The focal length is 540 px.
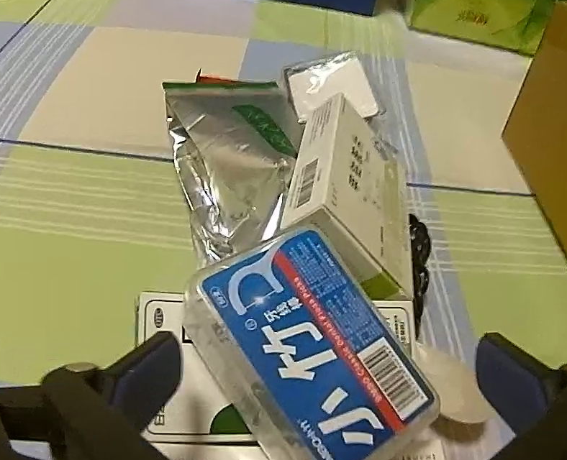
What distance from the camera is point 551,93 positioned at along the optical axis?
335mm

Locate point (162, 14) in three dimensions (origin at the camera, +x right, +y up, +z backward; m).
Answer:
(-0.119, 0.205, -0.476)

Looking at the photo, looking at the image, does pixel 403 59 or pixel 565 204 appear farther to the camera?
pixel 403 59

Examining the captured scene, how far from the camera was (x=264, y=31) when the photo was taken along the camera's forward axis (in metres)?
0.474

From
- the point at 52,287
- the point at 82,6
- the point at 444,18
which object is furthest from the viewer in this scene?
the point at 444,18

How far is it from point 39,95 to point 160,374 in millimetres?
319

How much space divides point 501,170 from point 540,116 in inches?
2.09

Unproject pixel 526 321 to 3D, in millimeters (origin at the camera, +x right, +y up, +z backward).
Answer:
(139, -54, -285)

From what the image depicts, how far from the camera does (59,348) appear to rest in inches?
9.33

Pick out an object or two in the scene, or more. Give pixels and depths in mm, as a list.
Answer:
- crumpled silver foil pouch (227, 174): 282 mm

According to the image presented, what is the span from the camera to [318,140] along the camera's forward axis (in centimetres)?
28.3

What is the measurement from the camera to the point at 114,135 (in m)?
0.349

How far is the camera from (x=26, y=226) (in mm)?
286

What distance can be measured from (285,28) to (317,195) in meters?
0.308

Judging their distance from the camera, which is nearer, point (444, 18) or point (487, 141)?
point (487, 141)

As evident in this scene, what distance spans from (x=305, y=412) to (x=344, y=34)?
421mm

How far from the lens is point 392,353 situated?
17.3 cm

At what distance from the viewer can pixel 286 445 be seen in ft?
0.509
